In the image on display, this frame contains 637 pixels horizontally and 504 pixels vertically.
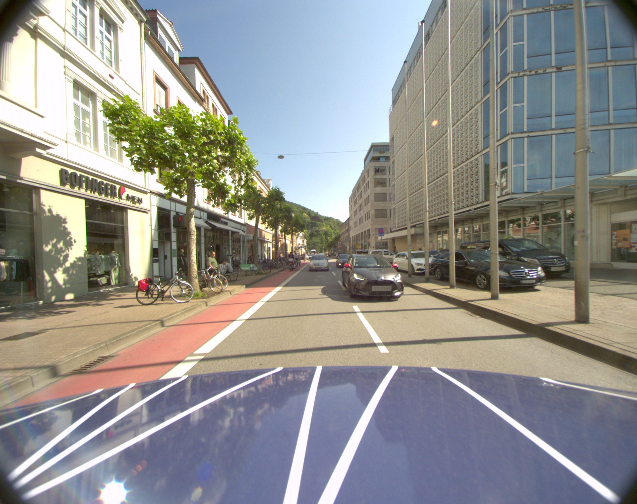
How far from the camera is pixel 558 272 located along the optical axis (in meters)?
9.17

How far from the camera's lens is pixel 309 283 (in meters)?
12.4

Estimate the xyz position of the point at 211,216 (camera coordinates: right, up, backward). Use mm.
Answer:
(-9205, 3191, -18970)

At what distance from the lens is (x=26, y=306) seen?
7.13 m

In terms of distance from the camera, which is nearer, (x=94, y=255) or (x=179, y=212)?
(x=94, y=255)

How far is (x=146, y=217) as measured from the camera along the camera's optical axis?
12.0m

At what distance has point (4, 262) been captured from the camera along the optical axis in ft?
20.8

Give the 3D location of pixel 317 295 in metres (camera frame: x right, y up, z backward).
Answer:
(-0.08, -1.60, -8.82)

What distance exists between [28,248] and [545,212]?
2516 cm

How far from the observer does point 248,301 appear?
8.30 metres

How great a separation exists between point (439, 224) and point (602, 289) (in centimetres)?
1831

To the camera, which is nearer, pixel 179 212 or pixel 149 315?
pixel 149 315

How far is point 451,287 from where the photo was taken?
807 centimetres

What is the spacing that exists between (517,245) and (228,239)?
22.5 m

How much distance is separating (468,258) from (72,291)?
54.5ft

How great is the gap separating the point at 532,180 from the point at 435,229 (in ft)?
40.6

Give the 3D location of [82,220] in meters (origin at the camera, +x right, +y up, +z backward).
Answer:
(-9.28, 1.33, -8.76)

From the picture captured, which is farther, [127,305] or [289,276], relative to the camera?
[289,276]

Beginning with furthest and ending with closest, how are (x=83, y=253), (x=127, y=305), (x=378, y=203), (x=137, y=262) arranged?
(x=378, y=203) > (x=137, y=262) > (x=83, y=253) > (x=127, y=305)

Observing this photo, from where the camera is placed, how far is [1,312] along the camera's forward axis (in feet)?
21.5

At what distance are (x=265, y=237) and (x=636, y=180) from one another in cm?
3368

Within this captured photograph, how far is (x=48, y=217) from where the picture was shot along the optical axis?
7.64m

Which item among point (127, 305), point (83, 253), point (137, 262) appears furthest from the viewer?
point (137, 262)
